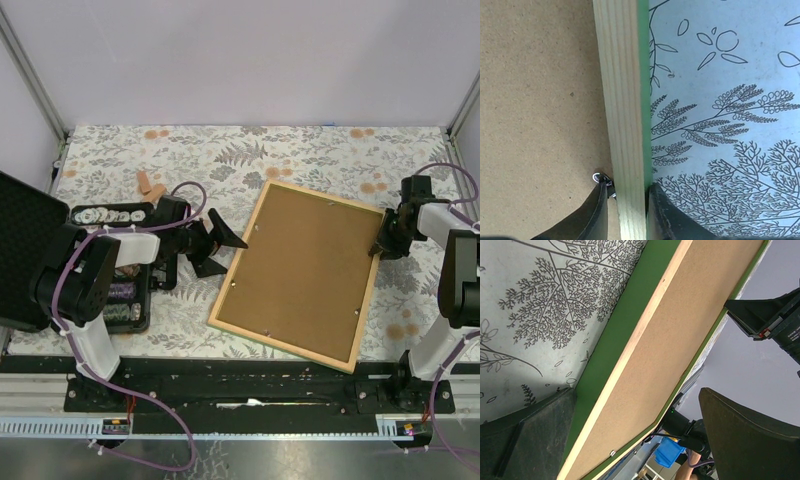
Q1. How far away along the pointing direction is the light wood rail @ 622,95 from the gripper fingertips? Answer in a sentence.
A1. Moving straight along its axis, the tool tip reaches the level of the light wood rail @ 622,95 after 0.5in.

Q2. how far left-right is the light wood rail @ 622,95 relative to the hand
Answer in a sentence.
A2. Measured sideways from the fingers, the position of the light wood rail @ 622,95 is 0.1in to the left.

